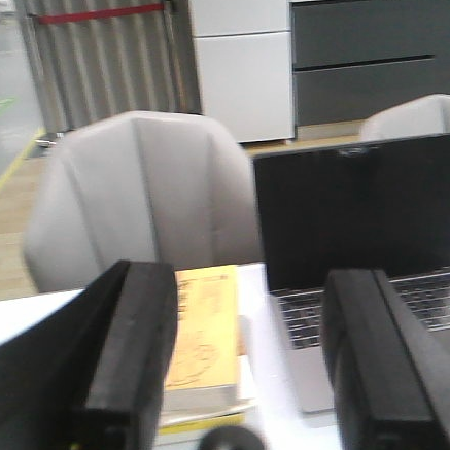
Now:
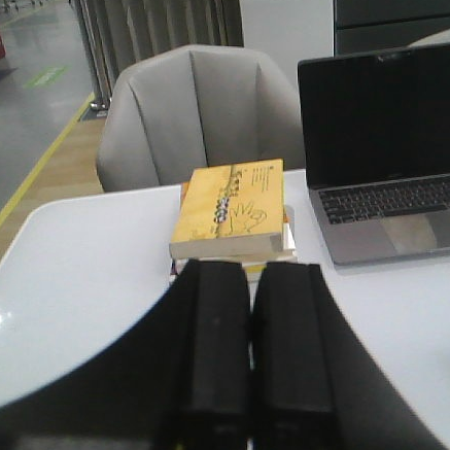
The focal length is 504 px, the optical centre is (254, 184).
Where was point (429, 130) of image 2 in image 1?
[401, 228]
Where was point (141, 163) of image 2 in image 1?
[77, 247]
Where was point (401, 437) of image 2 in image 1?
on the gripper
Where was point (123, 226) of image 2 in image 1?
hidden
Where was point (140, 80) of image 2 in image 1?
[76, 152]
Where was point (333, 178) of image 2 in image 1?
[295, 281]
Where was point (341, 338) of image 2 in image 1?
on the gripper
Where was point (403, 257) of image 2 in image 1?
hidden
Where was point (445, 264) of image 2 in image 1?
hidden
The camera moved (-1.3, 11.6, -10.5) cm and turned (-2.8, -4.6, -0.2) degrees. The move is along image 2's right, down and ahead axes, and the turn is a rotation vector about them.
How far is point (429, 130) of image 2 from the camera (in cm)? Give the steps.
Same point in image 1: (401, 228)
Lens distortion: small
Without the rotation = (401, 228) rotated by (2.8, 4.6, 0.2) degrees = (445, 205)
Shift in y = 205 - 130 = 75 px
Pixels from centre = 205 - 184 = 21 px
Depth = (focal length × move down - pixels from centre × move ahead) / shift = (504 × 11.6 - 21 × (-10.5)) / 75 = (5846.4 - (-220.5)) / 75 = 6066.9 / 75 = 80.9 cm
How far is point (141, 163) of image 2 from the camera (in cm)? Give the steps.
Same point in image 1: (77, 247)
Lens distortion: small
Without the rotation = (77, 247) rotated by (2.8, 4.6, 0.2) degrees = (122, 220)
Shift in y = 220 - 163 = 57 px
Pixels from centre = 220 - 184 = 36 px
Depth = (focal length × move down - pixels from centre × move ahead) / shift = (504 × 11.6 - 36 × (-10.5)) / 57 = (5846.4 - (-378)) / 57 = 6224.4 / 57 = 109.2 cm
